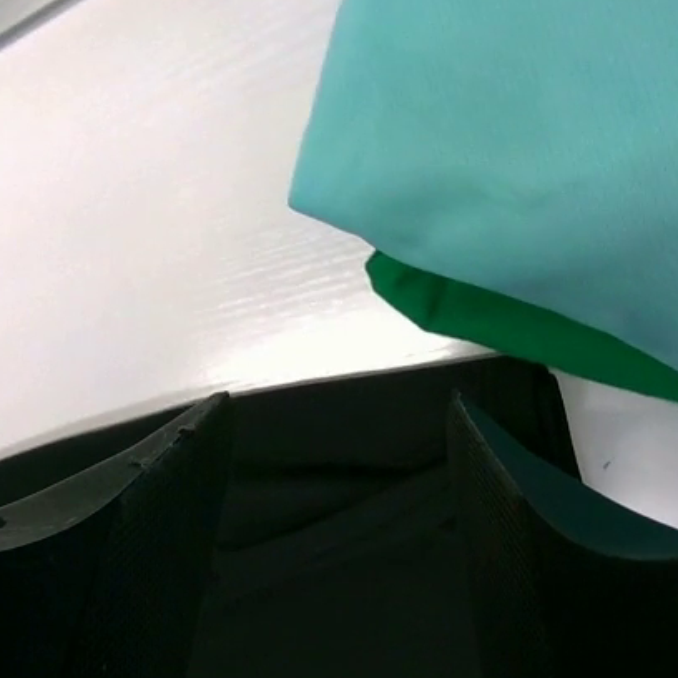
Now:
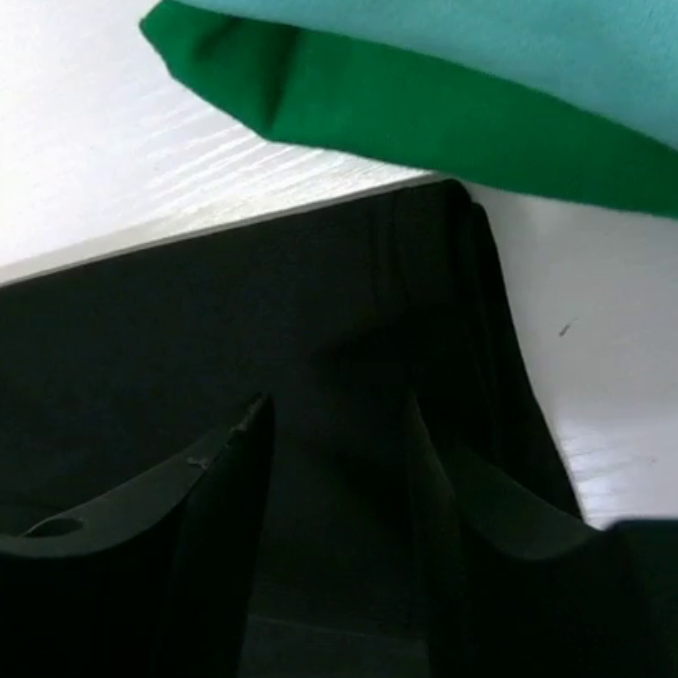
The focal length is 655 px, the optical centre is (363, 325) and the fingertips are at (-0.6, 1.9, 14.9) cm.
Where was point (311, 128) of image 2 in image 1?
[455, 329]
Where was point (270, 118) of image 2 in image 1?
[429, 320]
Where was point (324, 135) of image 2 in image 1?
[463, 334]
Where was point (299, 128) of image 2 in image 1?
[447, 328]
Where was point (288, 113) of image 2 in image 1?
[441, 319]
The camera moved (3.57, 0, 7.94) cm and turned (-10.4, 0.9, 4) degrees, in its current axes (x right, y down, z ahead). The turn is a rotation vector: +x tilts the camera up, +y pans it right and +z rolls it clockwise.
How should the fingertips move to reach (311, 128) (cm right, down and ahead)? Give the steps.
Match in image 1: (455, 329)
Lens distortion: small
Corrected for the turn = (455, 329) rotated by (10.4, -0.9, -4) degrees = (442, 203)
Disparity in x = 442 - 311 = 131 px
Pixels from centre = 442 - 363 = 79 px
Depth = (focal length * move right - pixels from centre * move ahead) / disparity = (655 * 3.57 - 79 * 7.94) / 131 = (2338.35 - 627.26) / 131 = 1711.09 / 131 = 13.1 cm
Right of the camera = (x - centre x) * depth / focal length = (311 - 363) * 13.1 / 655 = -1.0 cm
Down from the camera = (y - centre y) * depth / focal length = (128 - 325) * 13.1 / 655 = -3.9 cm
From the fingertips = (right, down, depth) - fingertips = (-1.0, -3.9, 13.1) - (-0.6, 1.9, 14.9) = (-0.4, -5.8, -1.8) cm
If I closed now, would that point be between the fingertips? no
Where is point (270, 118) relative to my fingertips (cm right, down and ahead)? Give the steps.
Match in image 1: (429, 320)
Lens distortion: small
Corrected for the turn = (429, 320) rotated by (10.4, -0.9, -4) degrees = (415, 195)
Disparity in x = 415 - 270 = 145 px
Pixels from centre = 415 - 363 = 52 px
Depth = (focal length * move right - pixels from centre * move ahead) / disparity = (655 * 3.57 - 52 * 7.94) / 145 = (2338.35 - 412.88) / 145 = 1925.47 / 145 = 13.3 cm
Right of the camera = (x - centre x) * depth / focal length = (270 - 363) * 13.3 / 655 = -1.9 cm
Down from the camera = (y - centre y) * depth / focal length = (118 - 325) * 13.3 / 655 = -4.2 cm
From the fingertips = (right, down, depth) - fingertips = (-1.9, -4.2, 13.3) - (-0.6, 1.9, 14.9) = (-1.3, -6.1, -1.6) cm
If I closed now, would that point be between the fingertips? no
